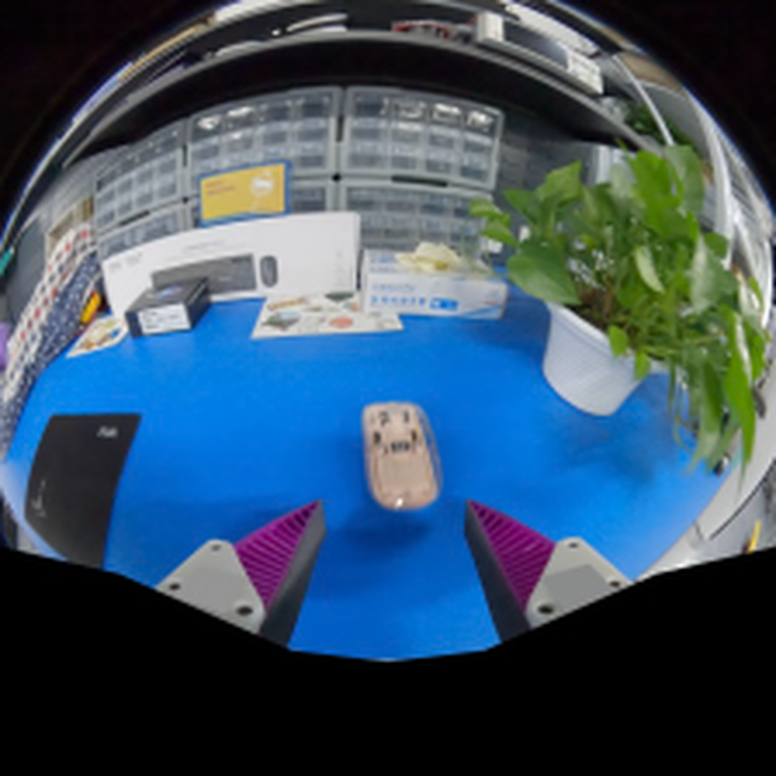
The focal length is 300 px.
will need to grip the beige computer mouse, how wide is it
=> Something like 5.7 centimetres.
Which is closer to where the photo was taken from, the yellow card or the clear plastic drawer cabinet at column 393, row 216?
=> The yellow card sits closer.
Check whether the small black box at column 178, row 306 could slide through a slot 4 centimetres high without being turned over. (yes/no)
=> No.
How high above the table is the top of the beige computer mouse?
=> Its top is 1.7 centimetres up.
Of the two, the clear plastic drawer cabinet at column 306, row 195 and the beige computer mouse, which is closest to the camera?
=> It looks like the beige computer mouse is nearer.
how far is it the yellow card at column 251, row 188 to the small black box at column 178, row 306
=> Somewhere around 21.1 centimetres.
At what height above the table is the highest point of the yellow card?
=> Its top is 22.3 centimetres up.
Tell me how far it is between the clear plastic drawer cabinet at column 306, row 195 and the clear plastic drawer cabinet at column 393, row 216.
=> Somewhere around 15.9 centimetres.
